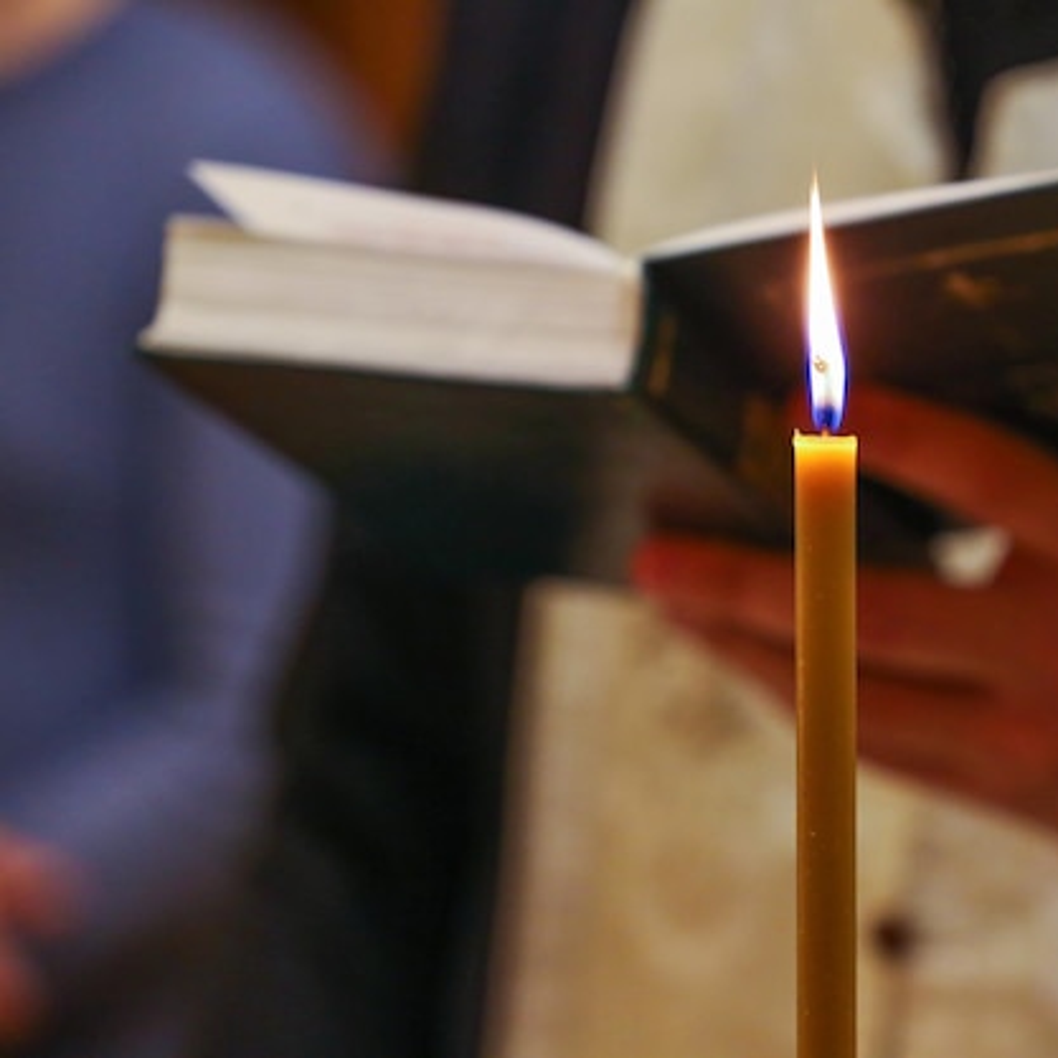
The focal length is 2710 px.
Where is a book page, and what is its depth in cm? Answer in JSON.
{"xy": [391, 219], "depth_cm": 58.8}
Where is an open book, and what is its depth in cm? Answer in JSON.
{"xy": [711, 356], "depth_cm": 61.8}
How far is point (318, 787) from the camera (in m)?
0.919
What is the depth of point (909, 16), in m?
0.900
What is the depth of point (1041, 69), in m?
0.862
